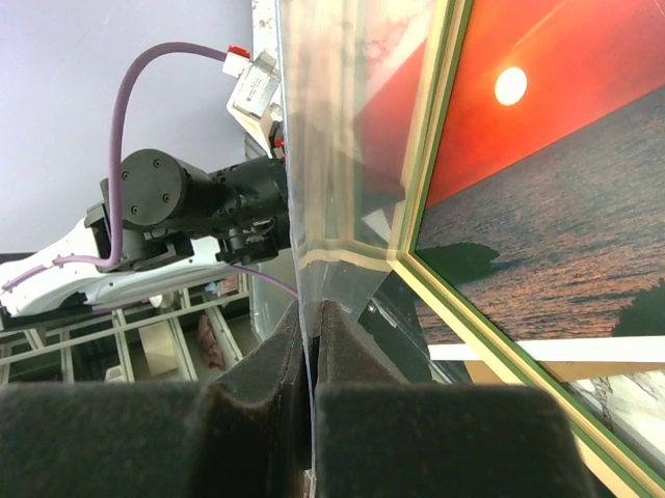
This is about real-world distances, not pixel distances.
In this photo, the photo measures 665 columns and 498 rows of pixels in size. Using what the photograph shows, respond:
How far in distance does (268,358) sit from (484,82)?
0.961ft

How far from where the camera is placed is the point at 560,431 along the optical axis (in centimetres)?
3.1

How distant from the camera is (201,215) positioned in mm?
338

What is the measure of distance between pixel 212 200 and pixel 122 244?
84 mm

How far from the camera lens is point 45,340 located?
2530 millimetres

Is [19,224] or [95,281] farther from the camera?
[19,224]

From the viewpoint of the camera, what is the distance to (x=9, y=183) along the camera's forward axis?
0.66 meters

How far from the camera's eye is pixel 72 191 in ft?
2.35

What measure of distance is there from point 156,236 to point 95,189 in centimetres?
47.8

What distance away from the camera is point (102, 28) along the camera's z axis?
0.61m

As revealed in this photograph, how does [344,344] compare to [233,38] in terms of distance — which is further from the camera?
[233,38]

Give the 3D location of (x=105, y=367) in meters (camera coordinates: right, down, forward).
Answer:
(-1.532, 0.778, 2.693)

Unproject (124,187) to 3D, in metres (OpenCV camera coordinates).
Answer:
(-0.160, -0.048, 0.306)

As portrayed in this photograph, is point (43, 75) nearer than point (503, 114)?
No

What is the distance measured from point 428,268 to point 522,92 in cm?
18.8

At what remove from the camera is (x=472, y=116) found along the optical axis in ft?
1.06

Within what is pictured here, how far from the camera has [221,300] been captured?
2.74m

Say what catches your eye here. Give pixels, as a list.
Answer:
- clear sheet (327,156)
